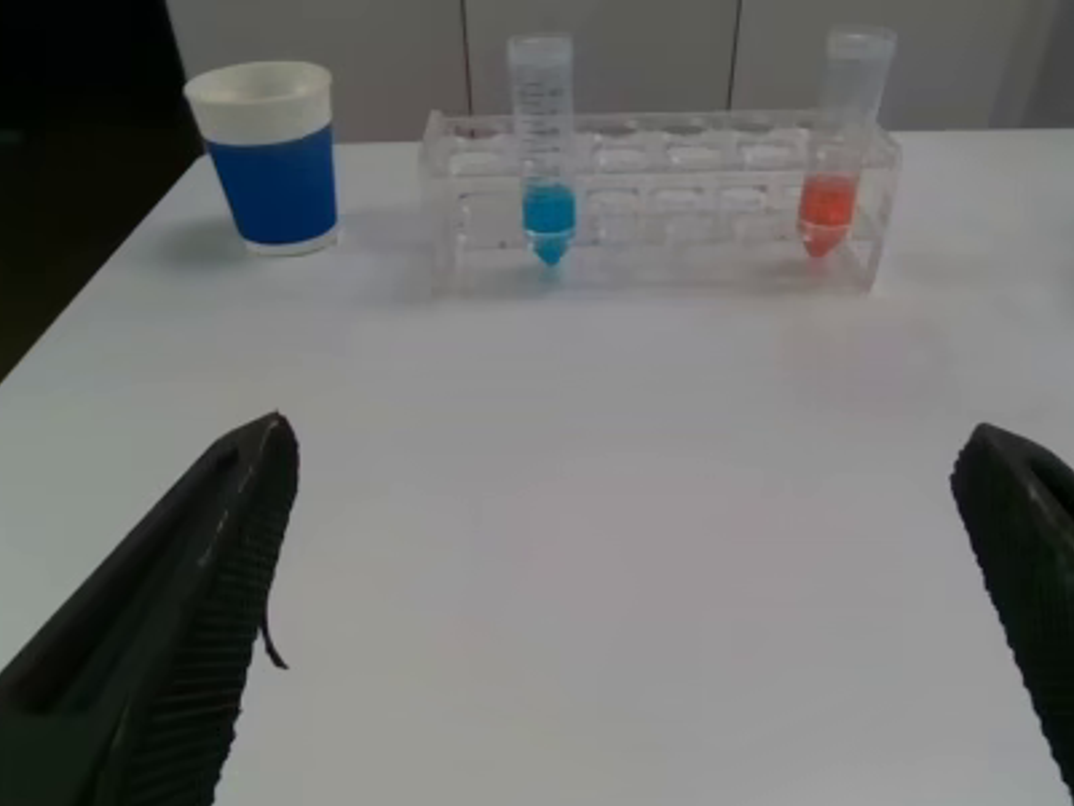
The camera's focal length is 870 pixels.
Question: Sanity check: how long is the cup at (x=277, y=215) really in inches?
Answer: 4.2

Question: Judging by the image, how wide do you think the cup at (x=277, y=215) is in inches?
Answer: 2.5

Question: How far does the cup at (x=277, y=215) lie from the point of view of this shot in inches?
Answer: 19.2

